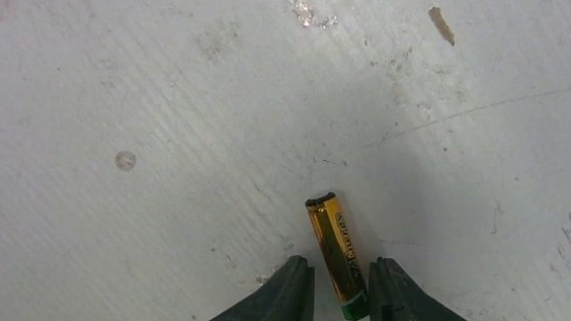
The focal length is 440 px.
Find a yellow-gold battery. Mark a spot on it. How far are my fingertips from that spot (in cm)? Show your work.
Where the fingertips would meet: at (340, 263), depth ≈ 14.9 cm
Yellow-gold battery: at (324, 208), depth ≈ 14.3 cm
Ahead = object depth - fingertip depth = 14.3 - 14.9 = -0.6 cm
Right of the fingertips ≈ -0.5 cm
Down from the fingertips ≈ -1.9 cm
Straight-line distance = √(ahead² + right² + down²) = √((-0.6)² + (-0.5)² + (-1.9)²) = 2.1 cm
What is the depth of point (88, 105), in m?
0.14
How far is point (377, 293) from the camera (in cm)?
13.0
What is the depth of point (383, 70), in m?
0.14
